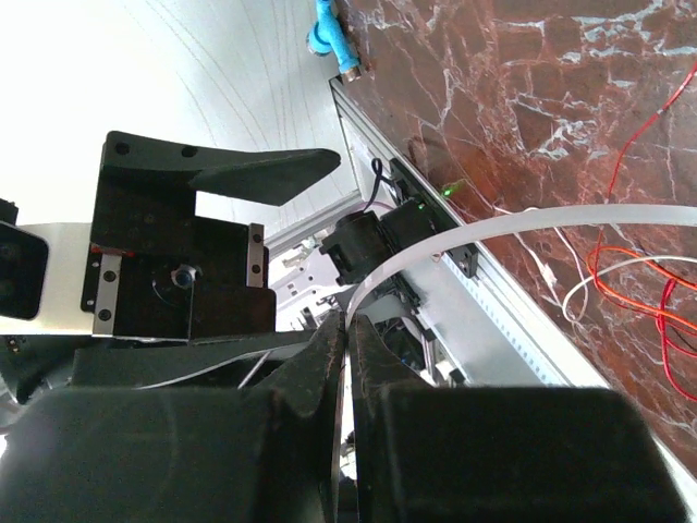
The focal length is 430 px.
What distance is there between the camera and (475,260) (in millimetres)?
524

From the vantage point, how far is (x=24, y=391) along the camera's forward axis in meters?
0.245

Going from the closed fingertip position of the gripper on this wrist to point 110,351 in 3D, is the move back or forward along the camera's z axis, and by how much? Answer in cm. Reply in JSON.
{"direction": "forward", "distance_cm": 4.3}

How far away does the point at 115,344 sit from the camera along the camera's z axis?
0.217 meters

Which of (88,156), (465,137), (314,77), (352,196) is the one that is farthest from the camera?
(352,196)

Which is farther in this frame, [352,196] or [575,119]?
[352,196]

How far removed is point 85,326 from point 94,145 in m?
0.515

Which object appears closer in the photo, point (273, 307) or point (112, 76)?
point (273, 307)

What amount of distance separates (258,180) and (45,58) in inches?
19.04

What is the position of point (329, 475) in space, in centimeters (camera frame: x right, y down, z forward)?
(-0.3, 3.0, 6.1)

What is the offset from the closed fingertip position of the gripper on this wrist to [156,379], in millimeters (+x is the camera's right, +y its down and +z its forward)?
(-81, 33, 40)

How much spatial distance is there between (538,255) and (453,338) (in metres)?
0.469

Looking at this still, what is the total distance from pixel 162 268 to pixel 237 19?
488 mm

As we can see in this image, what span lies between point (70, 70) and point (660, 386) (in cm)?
71.8

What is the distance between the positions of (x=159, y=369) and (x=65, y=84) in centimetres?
53.6

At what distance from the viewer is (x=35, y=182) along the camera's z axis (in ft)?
2.026

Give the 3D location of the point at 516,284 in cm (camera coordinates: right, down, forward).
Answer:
(18.0, 2.2, 46.2)

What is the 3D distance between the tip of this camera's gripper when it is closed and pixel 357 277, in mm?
384

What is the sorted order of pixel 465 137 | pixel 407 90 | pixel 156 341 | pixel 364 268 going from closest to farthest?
pixel 156 341 < pixel 465 137 < pixel 407 90 < pixel 364 268

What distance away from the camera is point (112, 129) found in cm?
61.1

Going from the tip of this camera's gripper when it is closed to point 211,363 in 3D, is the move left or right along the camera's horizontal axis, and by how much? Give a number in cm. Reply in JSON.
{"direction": "left", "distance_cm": 5.6}

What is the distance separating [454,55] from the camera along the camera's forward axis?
350 millimetres

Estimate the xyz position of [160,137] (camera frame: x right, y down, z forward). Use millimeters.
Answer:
(-293, -195, 652)

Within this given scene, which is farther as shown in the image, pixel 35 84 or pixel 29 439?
pixel 35 84

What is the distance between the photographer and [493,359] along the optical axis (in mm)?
660

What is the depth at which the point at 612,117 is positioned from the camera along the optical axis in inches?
9.39

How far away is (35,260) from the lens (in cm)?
20.6
